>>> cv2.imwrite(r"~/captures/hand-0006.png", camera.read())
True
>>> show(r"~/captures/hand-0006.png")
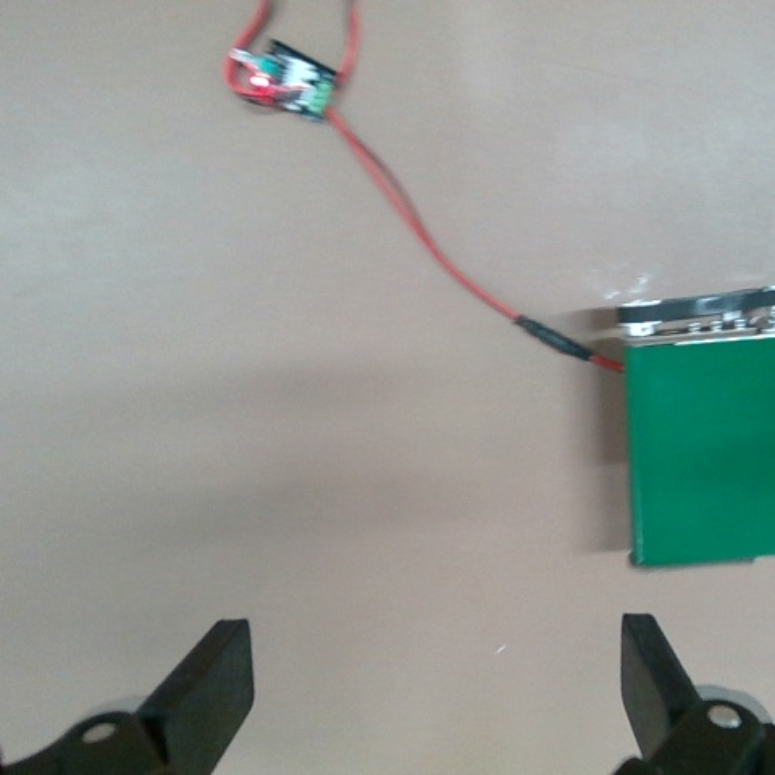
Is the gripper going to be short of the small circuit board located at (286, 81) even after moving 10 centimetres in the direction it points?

yes

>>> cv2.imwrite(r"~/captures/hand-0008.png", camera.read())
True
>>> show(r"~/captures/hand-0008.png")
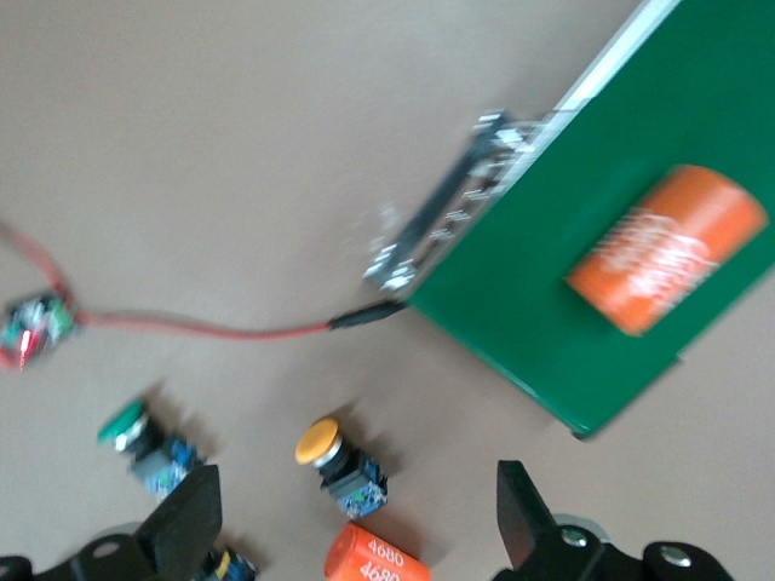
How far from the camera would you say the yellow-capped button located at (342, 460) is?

Measured from the camera, the yellow-capped button located at (342, 460) is 35.9 centimetres away.

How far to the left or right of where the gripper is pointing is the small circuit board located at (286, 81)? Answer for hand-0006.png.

The TCP must translate sideways to align with the small circuit board located at (286, 81), by 11.6 centimetres to the left.

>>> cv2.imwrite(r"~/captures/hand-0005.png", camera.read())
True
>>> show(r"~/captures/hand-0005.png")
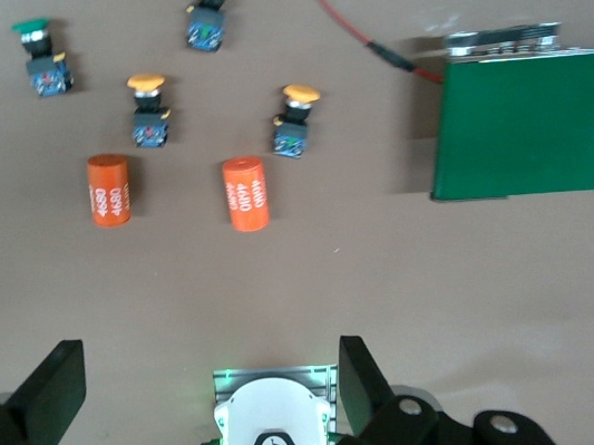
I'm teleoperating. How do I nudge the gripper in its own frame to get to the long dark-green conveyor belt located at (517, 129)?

Using the gripper's own axes, the move from the fingertips to the long dark-green conveyor belt located at (517, 129) is 29.4 centimetres to the right, 9.4 centimetres up and 28.7 centimetres forward.

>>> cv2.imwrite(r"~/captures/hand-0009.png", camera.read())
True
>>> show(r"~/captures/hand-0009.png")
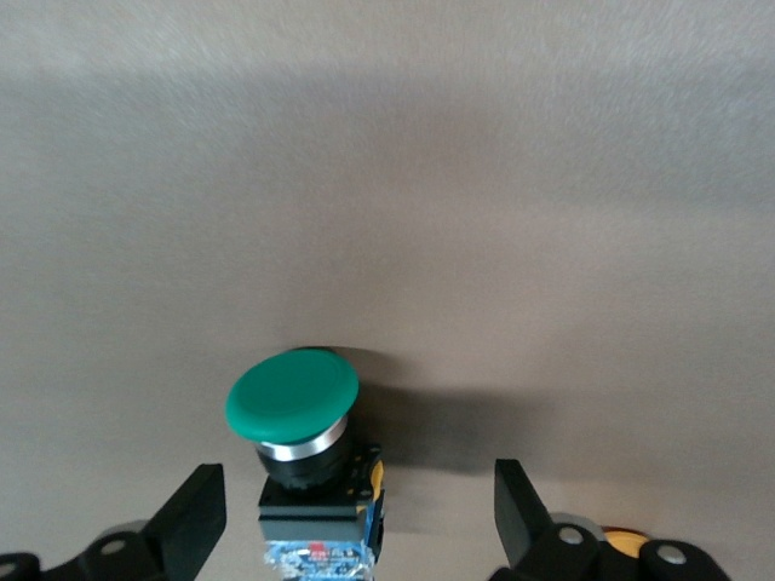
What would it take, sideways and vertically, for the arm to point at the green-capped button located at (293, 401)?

The gripper is lined up with the green-capped button located at (293, 401) once it moves 1.7 centimetres to the left and 3.5 centimetres up.

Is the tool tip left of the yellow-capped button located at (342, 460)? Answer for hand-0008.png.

no

